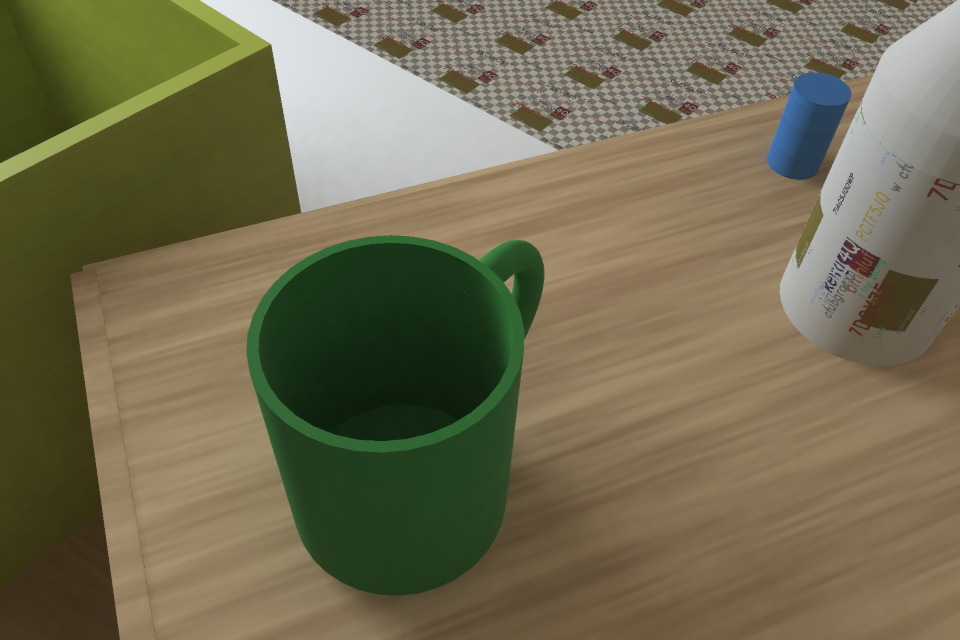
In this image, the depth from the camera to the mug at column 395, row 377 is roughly 286 mm.
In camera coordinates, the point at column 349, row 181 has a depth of 655 mm.
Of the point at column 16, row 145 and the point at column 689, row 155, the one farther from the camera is the point at column 16, row 145.
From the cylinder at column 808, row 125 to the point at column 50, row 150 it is 313 mm.
